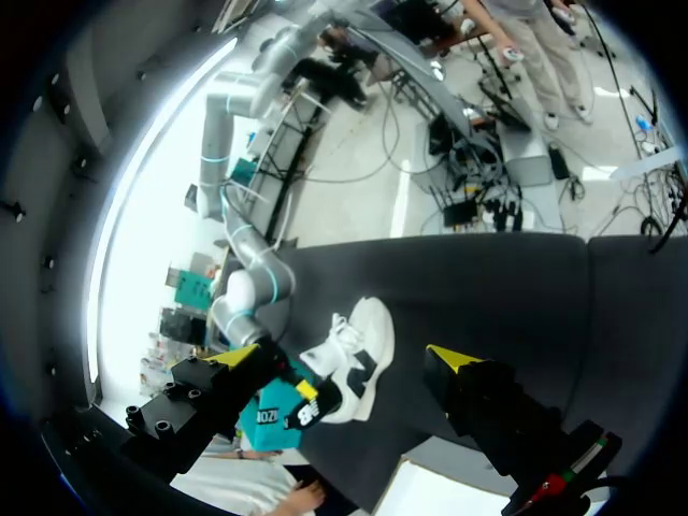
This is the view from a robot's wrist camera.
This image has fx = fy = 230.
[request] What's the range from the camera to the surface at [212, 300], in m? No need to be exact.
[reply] 2.38 m
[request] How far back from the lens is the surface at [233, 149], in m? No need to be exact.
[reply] 2.72 m
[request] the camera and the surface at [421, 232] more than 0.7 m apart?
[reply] yep
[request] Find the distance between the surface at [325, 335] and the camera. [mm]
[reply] 616 mm
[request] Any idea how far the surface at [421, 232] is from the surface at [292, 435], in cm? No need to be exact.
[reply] 125 cm
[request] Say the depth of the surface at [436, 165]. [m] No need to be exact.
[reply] 1.01 m
